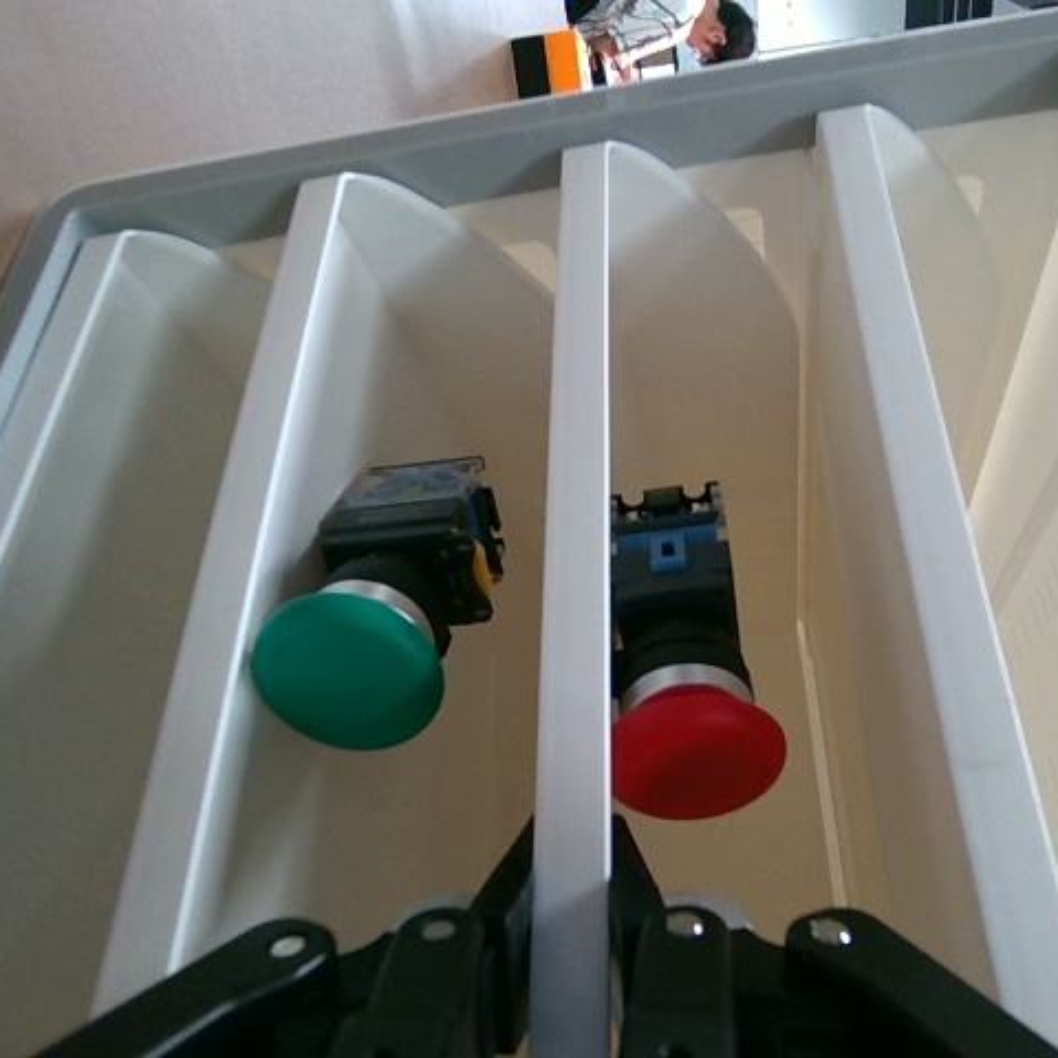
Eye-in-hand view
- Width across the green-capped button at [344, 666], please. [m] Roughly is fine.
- About 0.04 m, judging by the image.
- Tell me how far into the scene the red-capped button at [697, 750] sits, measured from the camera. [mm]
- I'd say 157 mm.
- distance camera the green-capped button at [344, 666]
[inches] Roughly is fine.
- Roughly 7 in.
